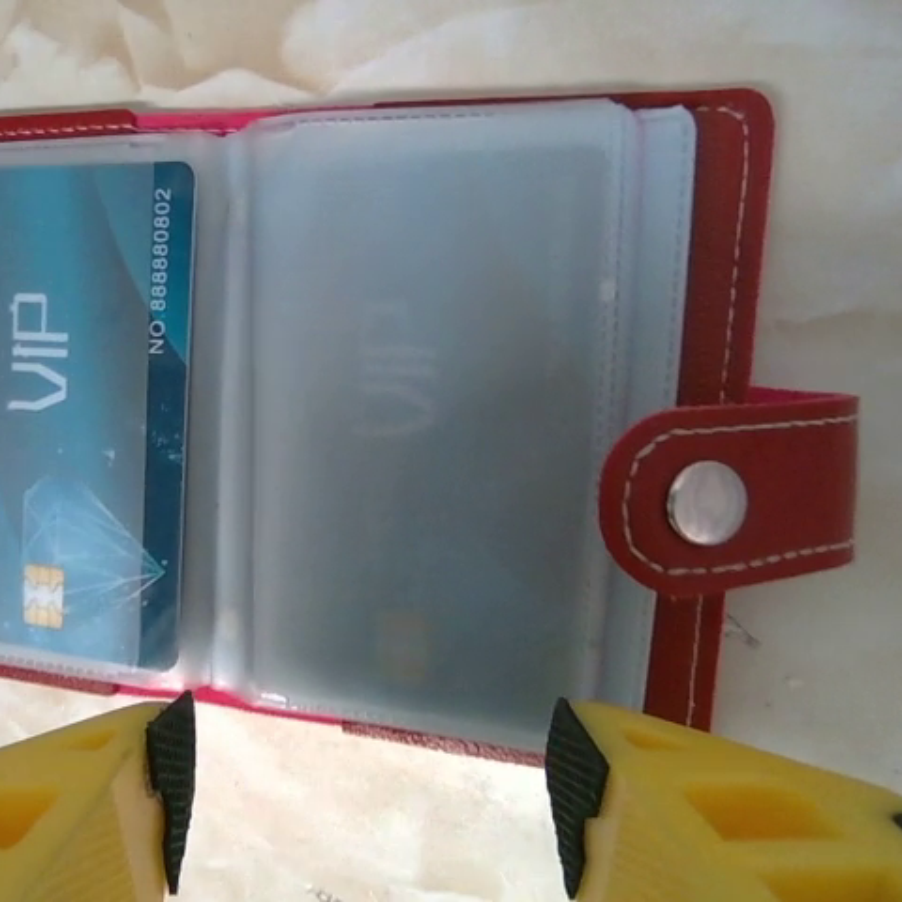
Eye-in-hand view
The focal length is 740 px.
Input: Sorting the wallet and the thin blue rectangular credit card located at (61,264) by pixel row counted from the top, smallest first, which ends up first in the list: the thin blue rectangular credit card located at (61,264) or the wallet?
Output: The thin blue rectangular credit card
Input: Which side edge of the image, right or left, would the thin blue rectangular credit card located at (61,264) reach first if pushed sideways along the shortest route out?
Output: Left
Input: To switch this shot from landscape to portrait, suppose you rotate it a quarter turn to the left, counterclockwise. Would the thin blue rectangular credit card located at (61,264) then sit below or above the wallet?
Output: Below
